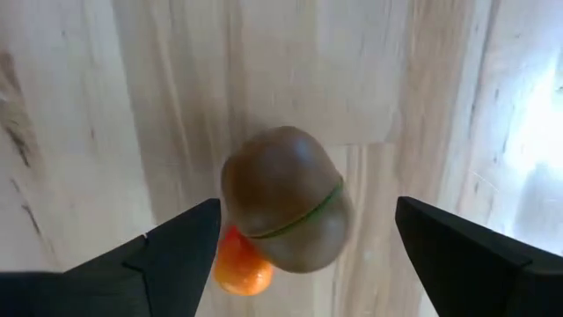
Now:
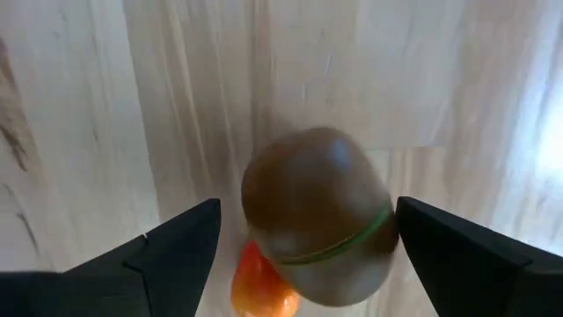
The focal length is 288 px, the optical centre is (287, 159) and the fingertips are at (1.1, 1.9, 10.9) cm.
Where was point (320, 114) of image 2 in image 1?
[288, 115]
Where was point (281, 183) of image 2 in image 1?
[253, 175]
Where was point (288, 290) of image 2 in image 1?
[262, 262]
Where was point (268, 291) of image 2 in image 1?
[246, 265]
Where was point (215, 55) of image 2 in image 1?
[197, 65]
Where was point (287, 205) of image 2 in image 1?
[258, 193]
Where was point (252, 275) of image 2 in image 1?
[232, 252]
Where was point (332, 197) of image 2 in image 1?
[297, 185]
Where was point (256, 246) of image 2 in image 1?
[235, 227]
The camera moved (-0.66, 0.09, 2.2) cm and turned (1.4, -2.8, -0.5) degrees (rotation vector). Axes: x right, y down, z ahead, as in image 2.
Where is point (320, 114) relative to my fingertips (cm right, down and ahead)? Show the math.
Match in image 1: (288, 115)
Lens distortion: small
Without the rotation = (288, 115) rotated by (-1.4, 2.8, 0.5) degrees = (302, 122)
Shift in x = 302 − 320 = -18 px
Pixels from centre = 302 − 287 = 15 px
Depth = (focal length × move right − pixels from centre × move ahead) ÷ shift = (288 × (-0.66) − 15 × 2.2) ÷ (-18) = (-190.08 − 33) ÷ (-18) = -223.08 ÷ (-18) = 12.4 cm
Right of the camera = (x − centre x) × depth ÷ focal length = (320 − 287) × 12.4 ÷ 288 = 1.4 cm
Down from the camera = (y − centre y) × depth ÷ focal length = (114 − 159) × 12.4 ÷ 288 = -1.9 cm
From the fingertips = (right, down, depth) − fingertips = (1.4, -1.9, 12.4) − (1.1, 1.9, 10.9) = (0.3, -3.8, 1.5) cm
Between the fingers? no
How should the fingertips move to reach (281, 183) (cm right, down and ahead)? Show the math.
Match in image 1: (253, 175)
Lens distortion: small
Without the rotation = (253, 175) rotated by (-1.4, 2.8, 0.5) degrees = (267, 182)
Shift in x = 267 − 281 = -14 px
Pixels from centre = 267 − 287 = -20 px
Depth = (focal length × move right − pixels from centre × move ahead) ÷ shift = (288 × (-0.66) − (-20) × 2.2) ÷ (-14) = (-190.08 − (-44)) ÷ (-14) = -146.08 ÷ (-14) = 10.4 cm
Right of the camera = (x − centre x) × depth ÷ focal length = (281 − 287) × 10.4 ÷ 288 = -0.2 cm
Down from the camera = (y − centre y) × depth ÷ focal length = (183 − 159) × 10.4 ÷ 288 = 0.9 cm
From the fingertips = (right, down, depth) − fingertips = (-0.2, 0.9, 10.4) − (1.1, 1.9, 10.9) = (-1.3, -1.0, -0.5) cm
Between the fingers? maybe
